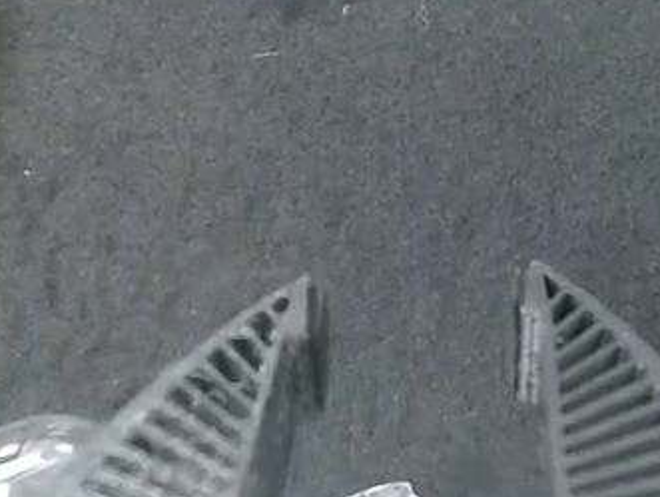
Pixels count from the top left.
[INFO] the spot at (x=579, y=458) range from camera (centimetres): 10
[INFO] the spot at (x=337, y=22) camera range (centimetres): 24
[INFO] Distance (the spot at (x=479, y=70), the spot at (x=90, y=376)) (centimetres): 12
[INFO] point-to-point distance the spot at (x=541, y=234)–the spot at (x=160, y=206) (centimetres): 9
